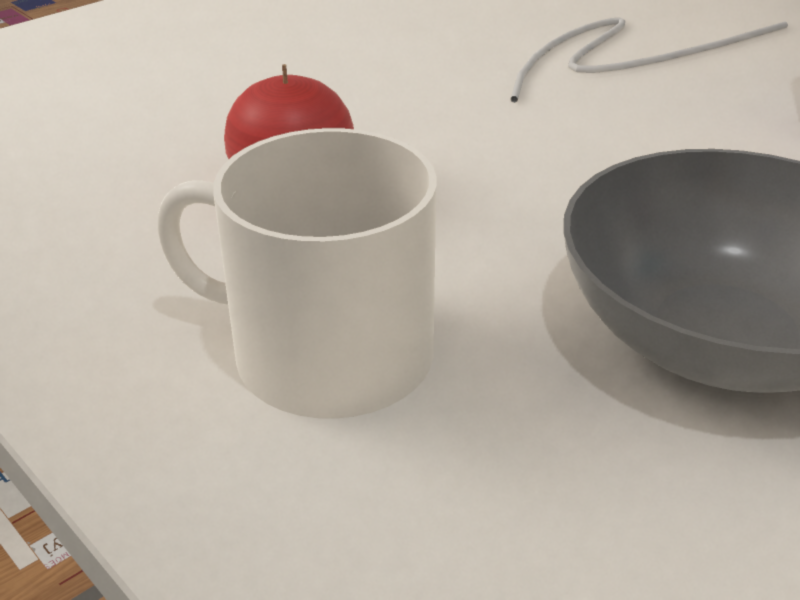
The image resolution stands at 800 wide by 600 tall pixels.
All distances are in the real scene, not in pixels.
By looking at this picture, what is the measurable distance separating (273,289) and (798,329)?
248 mm

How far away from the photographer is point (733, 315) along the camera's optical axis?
1.588 ft

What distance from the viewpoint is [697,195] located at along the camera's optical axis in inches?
20.39

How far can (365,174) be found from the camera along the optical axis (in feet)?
1.51

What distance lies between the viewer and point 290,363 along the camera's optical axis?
0.42 meters

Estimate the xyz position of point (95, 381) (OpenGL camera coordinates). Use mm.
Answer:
(-136, -36, -455)

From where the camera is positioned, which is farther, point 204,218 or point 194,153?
point 194,153

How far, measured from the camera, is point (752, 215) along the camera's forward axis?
515mm

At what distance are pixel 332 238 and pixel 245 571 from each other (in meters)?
0.13

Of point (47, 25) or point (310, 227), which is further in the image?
point (47, 25)

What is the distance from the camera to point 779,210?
0.51m

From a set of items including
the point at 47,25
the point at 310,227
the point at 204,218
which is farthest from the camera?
the point at 47,25

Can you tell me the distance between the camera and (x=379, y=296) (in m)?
0.40

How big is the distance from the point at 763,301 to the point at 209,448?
27.2 cm

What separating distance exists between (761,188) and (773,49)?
28.1 cm

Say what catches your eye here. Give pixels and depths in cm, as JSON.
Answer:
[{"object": "mug", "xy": [320, 292], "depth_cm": 39.5}]

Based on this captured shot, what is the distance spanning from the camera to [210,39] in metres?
0.77

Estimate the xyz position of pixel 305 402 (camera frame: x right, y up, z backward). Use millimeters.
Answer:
(-40, -43, -431)
